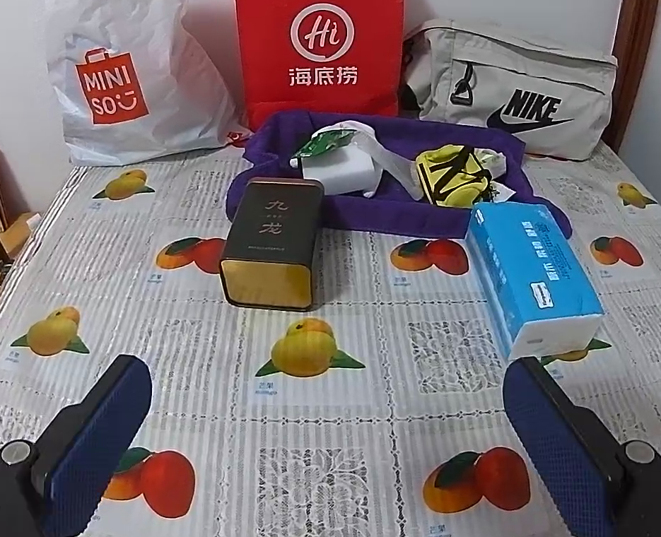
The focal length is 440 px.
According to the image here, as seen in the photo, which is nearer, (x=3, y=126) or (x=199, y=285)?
(x=199, y=285)

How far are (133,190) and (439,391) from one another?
441 mm

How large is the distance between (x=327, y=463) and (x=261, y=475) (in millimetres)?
49

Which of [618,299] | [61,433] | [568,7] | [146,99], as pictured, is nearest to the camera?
[61,433]

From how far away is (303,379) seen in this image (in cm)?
34.6

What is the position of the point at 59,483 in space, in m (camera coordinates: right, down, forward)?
(-0.051, 0.042, 0.063)

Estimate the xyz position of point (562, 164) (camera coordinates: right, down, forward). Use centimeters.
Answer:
(36.6, -15.7, 60.1)

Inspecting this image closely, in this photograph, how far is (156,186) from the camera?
52.9cm

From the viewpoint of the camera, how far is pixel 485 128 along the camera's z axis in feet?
1.921

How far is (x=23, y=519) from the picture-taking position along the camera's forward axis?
0.163 ft

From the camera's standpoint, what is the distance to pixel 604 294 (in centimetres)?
41.2

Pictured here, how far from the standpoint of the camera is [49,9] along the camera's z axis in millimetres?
377

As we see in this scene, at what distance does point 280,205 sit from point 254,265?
0.074 m

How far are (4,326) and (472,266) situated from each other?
1.636 feet

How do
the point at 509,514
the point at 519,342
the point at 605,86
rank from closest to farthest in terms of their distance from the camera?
the point at 509,514
the point at 519,342
the point at 605,86

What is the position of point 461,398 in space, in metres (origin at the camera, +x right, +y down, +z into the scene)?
(0.105, 0.107, 0.331)

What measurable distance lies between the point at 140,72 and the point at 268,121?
197 mm

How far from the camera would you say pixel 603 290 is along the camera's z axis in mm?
416

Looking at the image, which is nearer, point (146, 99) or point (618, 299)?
point (618, 299)

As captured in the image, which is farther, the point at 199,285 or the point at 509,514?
the point at 199,285

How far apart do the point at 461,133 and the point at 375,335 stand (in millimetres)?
361

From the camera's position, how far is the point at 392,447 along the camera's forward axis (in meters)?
0.304

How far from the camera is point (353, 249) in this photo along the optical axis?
0.455 metres
